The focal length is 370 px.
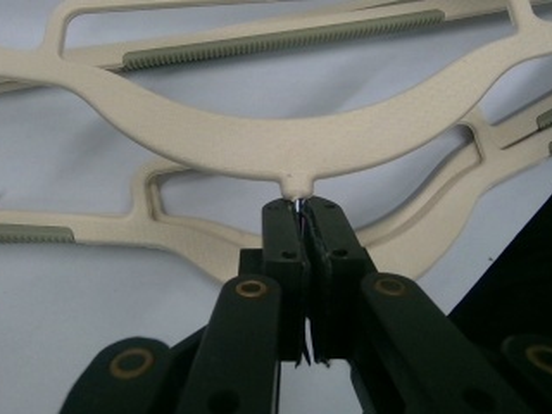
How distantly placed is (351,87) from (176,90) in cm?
8.0

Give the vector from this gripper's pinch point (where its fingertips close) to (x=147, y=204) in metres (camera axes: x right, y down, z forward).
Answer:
(-0.056, -0.007, 0.033)

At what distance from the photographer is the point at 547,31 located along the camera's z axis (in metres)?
0.098

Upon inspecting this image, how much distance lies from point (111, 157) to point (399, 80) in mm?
135

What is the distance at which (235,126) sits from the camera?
9.1cm

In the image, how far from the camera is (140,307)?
0.463 feet

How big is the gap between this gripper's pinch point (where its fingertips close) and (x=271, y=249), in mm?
33

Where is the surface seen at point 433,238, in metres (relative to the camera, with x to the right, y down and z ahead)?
(0.064, 0.013, 0.155)

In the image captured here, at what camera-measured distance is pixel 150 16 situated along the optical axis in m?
0.174

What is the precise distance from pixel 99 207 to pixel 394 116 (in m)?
0.119

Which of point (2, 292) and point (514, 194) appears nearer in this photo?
point (2, 292)

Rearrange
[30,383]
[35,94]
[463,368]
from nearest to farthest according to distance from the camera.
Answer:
1. [463,368]
2. [30,383]
3. [35,94]

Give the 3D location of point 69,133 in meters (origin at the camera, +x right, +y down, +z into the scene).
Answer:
(-0.089, -0.032, 0.156)

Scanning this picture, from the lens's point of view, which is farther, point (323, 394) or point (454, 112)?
point (323, 394)

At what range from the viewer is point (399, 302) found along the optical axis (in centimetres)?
6.7

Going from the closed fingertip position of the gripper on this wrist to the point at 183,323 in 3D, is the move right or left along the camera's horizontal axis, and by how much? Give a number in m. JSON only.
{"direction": "left", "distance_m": 0.040}

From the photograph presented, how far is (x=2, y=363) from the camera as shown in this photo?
13.2 cm

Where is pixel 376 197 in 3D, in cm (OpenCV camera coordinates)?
(4.3, -0.4, 16.2)

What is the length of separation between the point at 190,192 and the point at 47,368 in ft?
0.278

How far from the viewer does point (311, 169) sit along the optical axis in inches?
3.66

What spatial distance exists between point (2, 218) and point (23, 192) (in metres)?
0.014

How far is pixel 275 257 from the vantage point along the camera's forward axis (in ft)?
0.252

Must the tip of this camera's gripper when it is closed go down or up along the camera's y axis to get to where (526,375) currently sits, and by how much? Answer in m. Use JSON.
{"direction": "down", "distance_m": 0.016}

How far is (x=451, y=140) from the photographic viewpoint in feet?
0.563

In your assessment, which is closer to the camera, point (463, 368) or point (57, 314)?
point (463, 368)

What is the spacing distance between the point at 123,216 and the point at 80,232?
1.7cm

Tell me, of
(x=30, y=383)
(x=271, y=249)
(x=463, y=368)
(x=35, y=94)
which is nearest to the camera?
(x=463, y=368)
